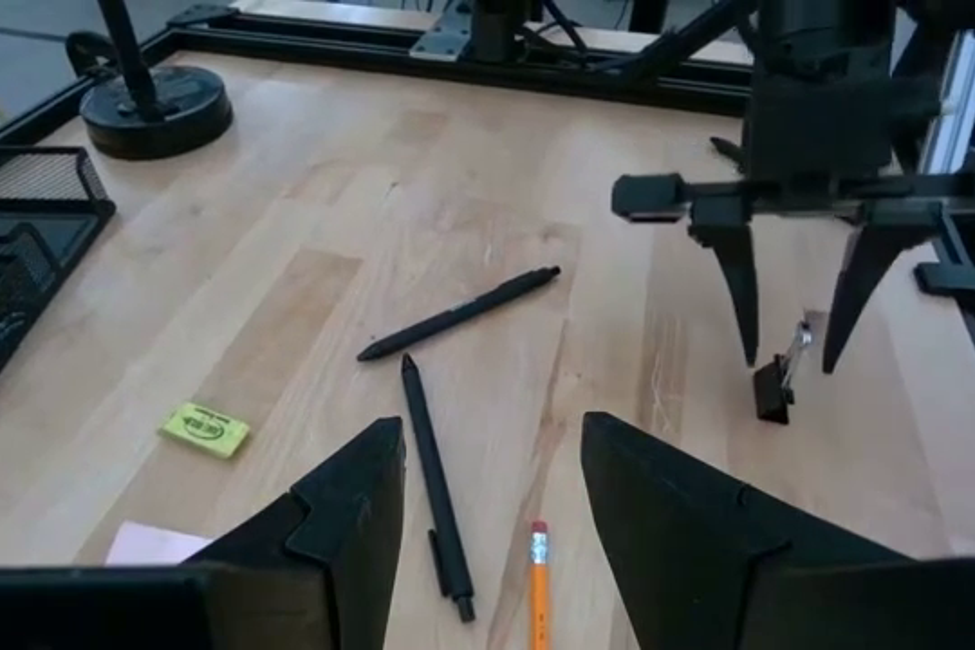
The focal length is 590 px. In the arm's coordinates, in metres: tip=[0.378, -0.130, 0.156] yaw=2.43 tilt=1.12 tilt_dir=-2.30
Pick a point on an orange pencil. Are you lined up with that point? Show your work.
Orange pencil: pixel (538, 578)
Spot straight below the gripper: below the image
Gap right in the image ≈ 0.039 m
Gap up in the image ≈ 0.033 m
Image right, in the arm's axes = (cos(yaw), sin(yaw)) = (cos(2.43), sin(2.43)) = (-0.757, 0.653)
Image up, in the arm's axes = (-sin(yaw), cos(yaw)) = (-0.653, -0.757)
Move = gap right * image right + gap up * image up = 0.039 * (-0.757, 0.653) + 0.033 * (-0.653, -0.757) = (-0.051, 0.000) m
New position = tip + move = (0.378, -0.130) + (-0.051, 0.000) = (0.327, -0.130) m
Length of the move = sqrt((-0.051)^2 + 0.000^2) = 0.051 m
Lined up (within 0.02 m)? 0.051 >= 0.02, so no
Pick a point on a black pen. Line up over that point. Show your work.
Black pen: pixel (434, 479)
Spot straight below the gripper: below the image
Gap right in the image ≈ -0.005 m
Gap up in the image ≈ 0.081 m
Image right, in the arm's axes = (cos(yaw), sin(yaw)) = (cos(2.43), sin(2.43)) = (-0.757, 0.653)
Image up, in the arm's axes = (-sin(yaw), cos(yaw)) = (-0.653, -0.757)
Move = gap right * image right + gap up * image up = -0.005 * (-0.757, 0.653) + 0.081 * (-0.653, -0.757) = (-0.049, -0.065) m
New position = tip + move = (0.378, -0.130) + (-0.049, -0.065) = (0.329, -0.195) m
Length of the move = sqrt((-0.049)^2 + (-0.065)^2) = 0.081 m
Lined up before the move (within 0.02 m)? 0.081 >= 0.02, so no
